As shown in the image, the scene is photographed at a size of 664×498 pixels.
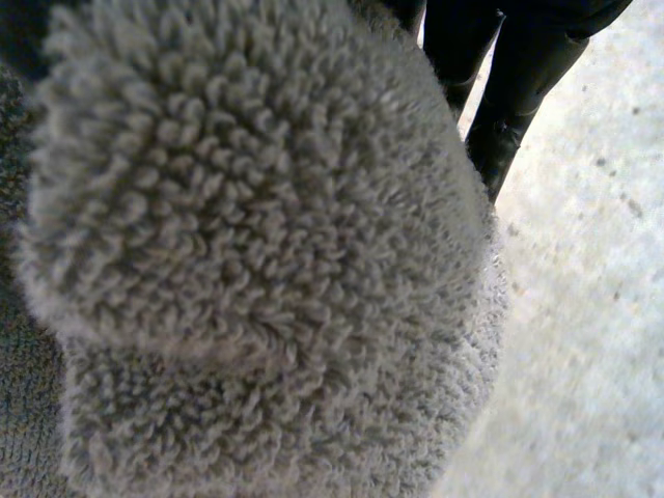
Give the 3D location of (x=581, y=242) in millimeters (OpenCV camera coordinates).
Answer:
(329, -4, 528)

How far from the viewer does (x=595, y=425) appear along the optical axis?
429 millimetres

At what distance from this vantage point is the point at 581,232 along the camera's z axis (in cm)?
53.4

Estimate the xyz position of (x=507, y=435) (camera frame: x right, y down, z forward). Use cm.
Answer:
(18.9, 19.9, 42.6)

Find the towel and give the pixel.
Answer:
(259, 271)

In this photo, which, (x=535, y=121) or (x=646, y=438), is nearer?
(x=646, y=438)

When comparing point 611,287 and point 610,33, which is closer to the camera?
point 611,287

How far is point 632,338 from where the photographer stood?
0.470m

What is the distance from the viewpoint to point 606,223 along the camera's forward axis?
1.772ft

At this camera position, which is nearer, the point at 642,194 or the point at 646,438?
the point at 646,438

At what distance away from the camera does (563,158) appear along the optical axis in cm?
59.0

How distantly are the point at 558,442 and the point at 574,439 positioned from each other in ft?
0.056

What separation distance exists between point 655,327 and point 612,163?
0.242m

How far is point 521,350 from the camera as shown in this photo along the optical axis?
0.467 m

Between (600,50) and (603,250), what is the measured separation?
1.303 ft

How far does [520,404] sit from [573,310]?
5.32 inches

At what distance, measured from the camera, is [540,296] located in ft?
1.624

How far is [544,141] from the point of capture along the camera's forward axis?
604 mm
